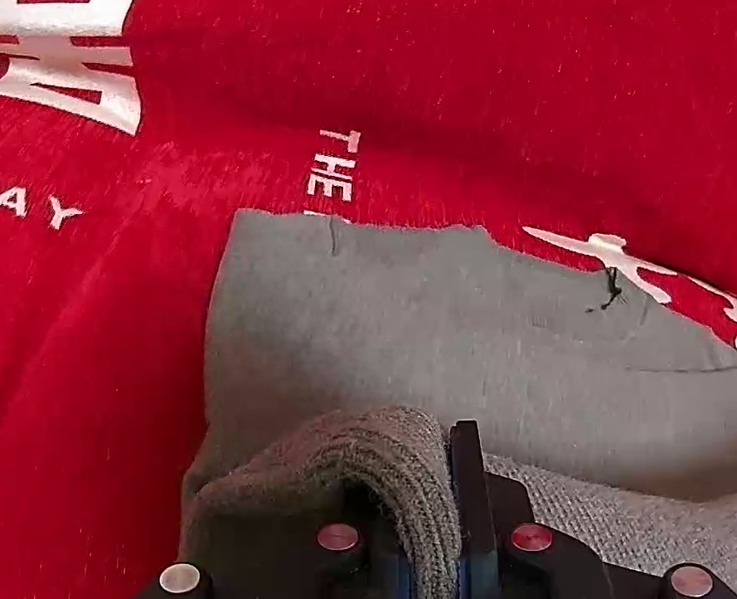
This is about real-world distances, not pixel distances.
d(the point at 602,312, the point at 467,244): 11 centimetres
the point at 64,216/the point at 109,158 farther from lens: The point at 109,158
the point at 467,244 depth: 35 centimetres
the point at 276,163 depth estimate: 38 centimetres
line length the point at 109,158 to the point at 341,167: 19 centimetres
